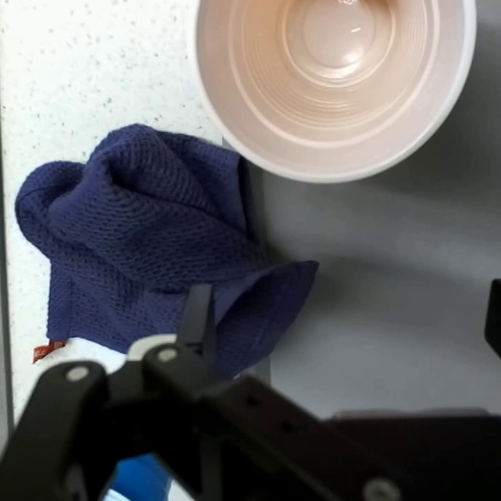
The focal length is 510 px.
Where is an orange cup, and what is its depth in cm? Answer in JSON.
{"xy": [335, 126], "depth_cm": 22.6}
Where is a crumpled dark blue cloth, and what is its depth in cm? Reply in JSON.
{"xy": [140, 215], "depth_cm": 25.2}
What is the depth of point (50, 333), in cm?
39.5
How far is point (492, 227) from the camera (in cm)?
30.3
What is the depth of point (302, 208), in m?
0.320
